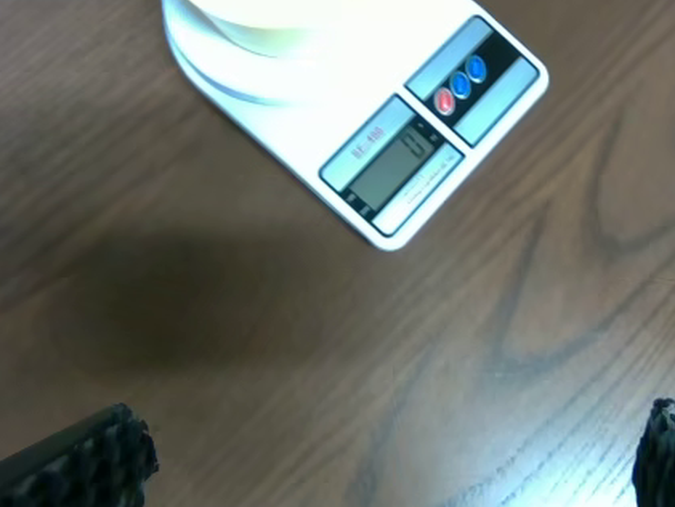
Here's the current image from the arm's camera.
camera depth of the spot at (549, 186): 30.0cm
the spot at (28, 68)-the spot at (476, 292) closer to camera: the spot at (476, 292)
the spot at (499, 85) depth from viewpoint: 29.9cm
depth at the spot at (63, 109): 33.7cm
